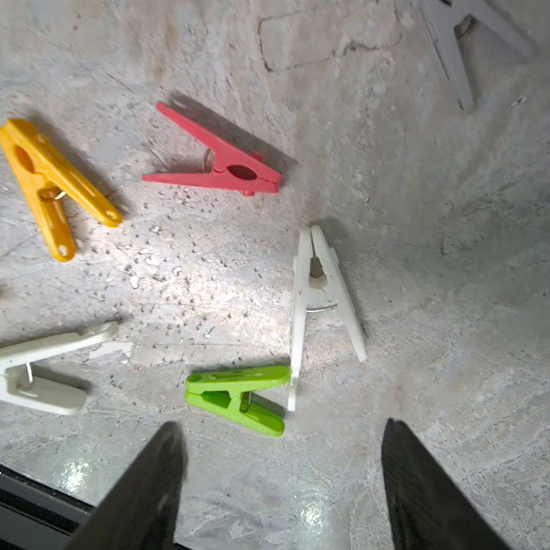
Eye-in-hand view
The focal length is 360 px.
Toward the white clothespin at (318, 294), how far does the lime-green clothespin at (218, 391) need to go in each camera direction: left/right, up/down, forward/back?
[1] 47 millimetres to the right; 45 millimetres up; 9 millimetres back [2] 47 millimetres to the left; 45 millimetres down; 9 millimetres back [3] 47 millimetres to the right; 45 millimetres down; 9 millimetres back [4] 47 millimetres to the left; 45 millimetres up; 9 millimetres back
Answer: 1
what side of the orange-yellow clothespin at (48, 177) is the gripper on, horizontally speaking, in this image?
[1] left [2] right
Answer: 2
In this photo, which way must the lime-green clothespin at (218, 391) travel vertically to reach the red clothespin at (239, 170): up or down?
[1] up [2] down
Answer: 1
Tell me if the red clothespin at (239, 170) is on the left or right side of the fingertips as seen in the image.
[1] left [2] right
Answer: 1
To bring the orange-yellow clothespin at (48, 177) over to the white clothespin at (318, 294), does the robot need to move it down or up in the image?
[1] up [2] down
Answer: 2
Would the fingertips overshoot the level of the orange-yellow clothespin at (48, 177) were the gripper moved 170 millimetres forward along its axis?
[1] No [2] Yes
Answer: 2
